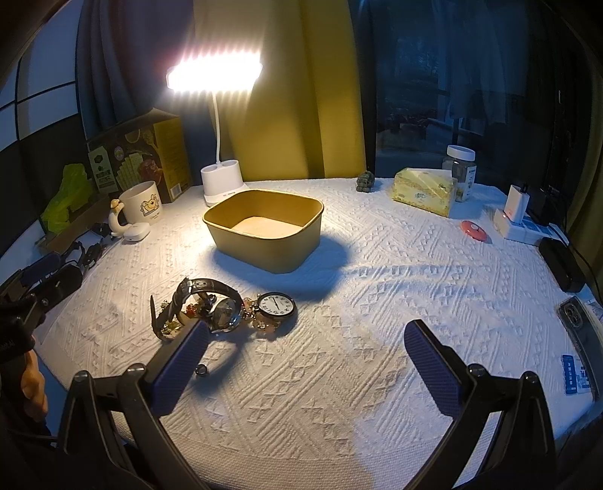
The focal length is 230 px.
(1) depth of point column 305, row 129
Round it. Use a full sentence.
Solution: From the viewpoint of this photo, point column 305, row 129 is 0.50 m away.
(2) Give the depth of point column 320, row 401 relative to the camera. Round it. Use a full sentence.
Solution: Point column 320, row 401 has a depth from the camera of 0.16 m.
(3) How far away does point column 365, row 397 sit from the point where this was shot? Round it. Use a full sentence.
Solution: The camera depth at point column 365, row 397 is 0.16 m.
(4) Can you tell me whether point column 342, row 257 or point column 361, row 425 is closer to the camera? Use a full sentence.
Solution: The nearer to the camera, of point column 342, row 257 and point column 361, row 425, is point column 361, row 425.
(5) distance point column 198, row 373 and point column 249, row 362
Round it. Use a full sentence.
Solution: The segment joining point column 198, row 373 and point column 249, row 362 has a length of 0.05 m.
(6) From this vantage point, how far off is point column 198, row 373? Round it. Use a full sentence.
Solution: Point column 198, row 373 is at a depth of 0.18 m.
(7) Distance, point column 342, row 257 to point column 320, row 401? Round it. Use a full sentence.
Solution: As the crow flies, point column 342, row 257 to point column 320, row 401 is 0.19 m.
